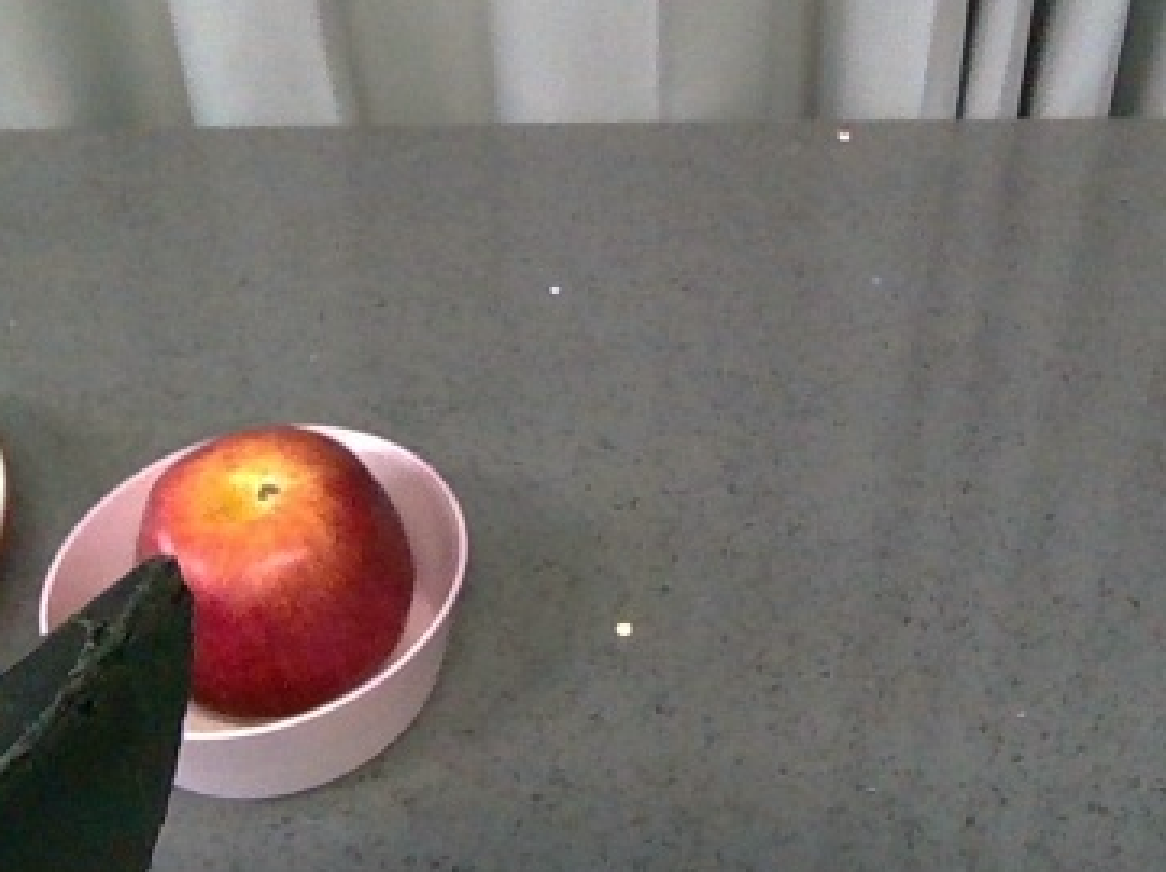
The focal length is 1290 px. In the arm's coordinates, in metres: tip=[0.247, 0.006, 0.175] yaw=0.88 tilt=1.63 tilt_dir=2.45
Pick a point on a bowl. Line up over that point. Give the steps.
Bowl: at (234, 757)
Where the gripper would land: below the image
Error right in the image ≈ -0.115 m
Error up in the image ≈ 0.169 m
Image right, in the arm's axes = (cos(yaw), sin(yaw)) = (cos(0.88), sin(0.88)) = (0.637, 0.771)
Image up, in the arm's axes = (-sin(yaw), cos(yaw)) = (-0.771, 0.637)
Move = error right × image right + error up × image up = -0.115 × (0.637, 0.771) + 0.169 × (-0.771, 0.637) = (-0.204, 0.019) m
Goal = tip + move = (0.247, 0.006) + (-0.204, 0.019) = (0.043, 0.025) m
Distance to move = √((-0.204)² + 0.019²) = 0.205 m
Lined up to begin with (within 0.02 m)? 0.205 ≥ 0.02, so no
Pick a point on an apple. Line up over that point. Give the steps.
Apple: at (282, 534)
Where the gripper would land: below the image
Error right in the image ≈ -0.103 m
Error up in the image ≈ 0.202 m
Image right, in the arm's axes = (cos(yaw), sin(yaw)) = (cos(0.88), sin(0.88)) = (0.637, 0.771)
Image up, in the arm's axes = (-sin(yaw), cos(yaw)) = (-0.771, 0.637)
Move = error right × image right + error up × image up = -0.103 × (0.637, 0.771) + 0.202 × (-0.771, 0.637) = (-0.221, 0.049) m
Goal = tip + move = (0.247, 0.006) + (-0.221, 0.049) = (0.026, 0.055) m
Distance to move = √((-0.221)² + 0.049²) = 0.226 m
Lined up to begin with (within 0.02 m)? 0.226 ≥ 0.02, so no
